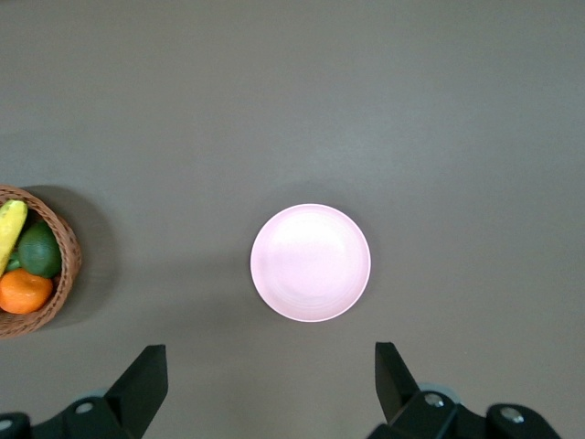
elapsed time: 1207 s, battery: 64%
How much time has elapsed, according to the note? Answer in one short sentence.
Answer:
The elapsed time is 1207 s.
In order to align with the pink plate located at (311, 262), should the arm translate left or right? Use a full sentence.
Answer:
With the gripper as reference, the pink plate located at (311, 262) sits to the right.
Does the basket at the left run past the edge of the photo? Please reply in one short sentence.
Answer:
Yes, the basket is cut off by the left edge of the photo.
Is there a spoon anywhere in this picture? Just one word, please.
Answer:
No
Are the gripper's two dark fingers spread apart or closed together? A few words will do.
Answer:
Spread apart
